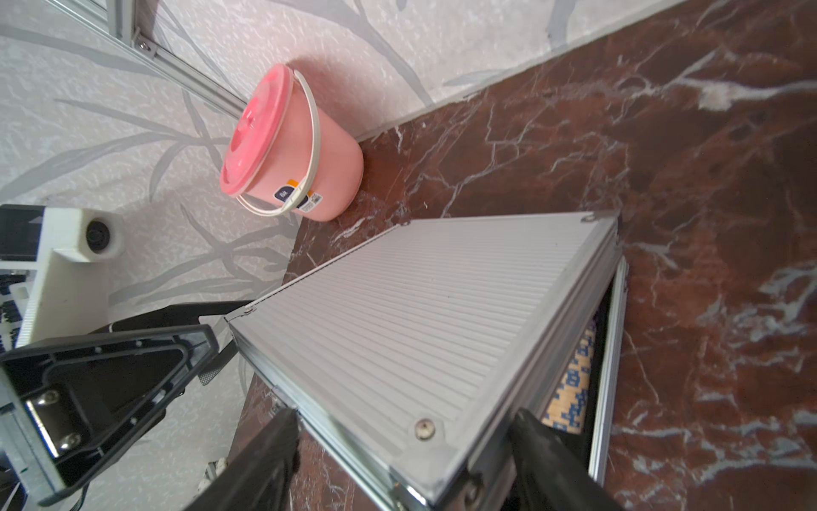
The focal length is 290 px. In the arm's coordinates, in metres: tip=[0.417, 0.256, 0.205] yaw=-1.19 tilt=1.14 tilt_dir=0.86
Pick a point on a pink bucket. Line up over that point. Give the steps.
Pink bucket: at (293, 160)
Where the gripper would land: (400, 420)
Error right in the picture ≈ -0.270 m
Error up in the picture ≈ 0.320 m
Picture right, in the arm's axes = (cos(yaw), sin(yaw)) = (cos(-1.19), sin(-1.19)) = (0.372, -0.928)
Picture up, in the arm's axes = (-sin(yaw), cos(yaw)) = (0.928, 0.372)
Move = error right × picture right + error up × picture up = -0.270 × (0.372, -0.928) + 0.320 × (0.928, 0.372) = (0.197, 0.370) m
New position = tip + move = (0.417, 0.256) + (0.197, 0.370) = (0.614, 0.626) m
Distance to move = √(0.197² + 0.370²) = 0.419 m
Already lined up (within 0.02 m)? 0.419 ≥ 0.02, so no
